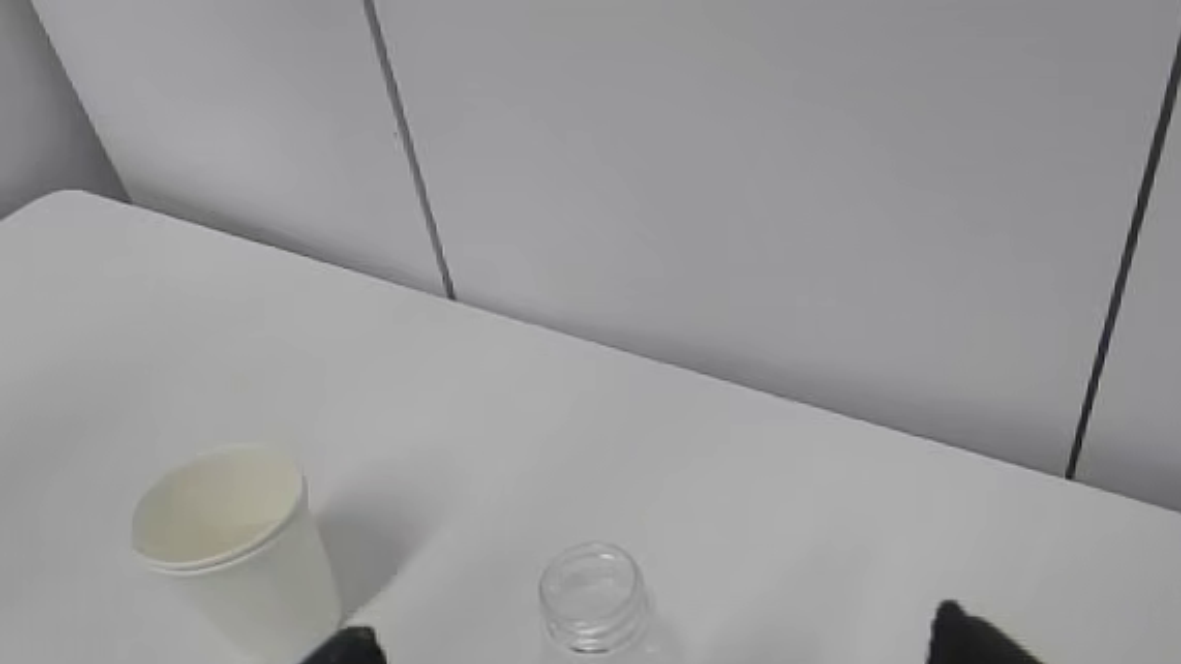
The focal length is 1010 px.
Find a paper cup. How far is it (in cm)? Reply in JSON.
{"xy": [222, 526], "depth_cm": 47.3}
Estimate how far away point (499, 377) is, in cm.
62.8
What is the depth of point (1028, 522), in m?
0.50
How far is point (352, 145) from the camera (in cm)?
65.9
